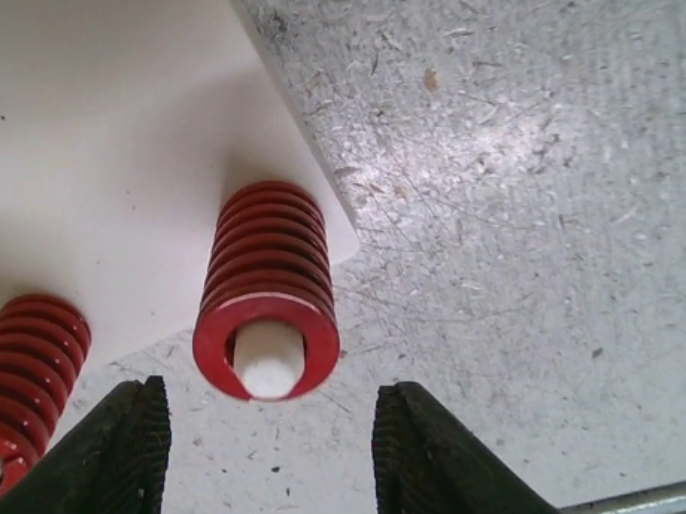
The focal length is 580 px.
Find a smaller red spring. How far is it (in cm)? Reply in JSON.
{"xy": [269, 270], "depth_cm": 12.0}
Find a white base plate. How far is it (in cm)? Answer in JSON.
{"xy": [30, 78], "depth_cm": 14.4}
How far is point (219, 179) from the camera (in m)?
0.155
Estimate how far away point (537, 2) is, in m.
0.148
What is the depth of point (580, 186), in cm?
17.1
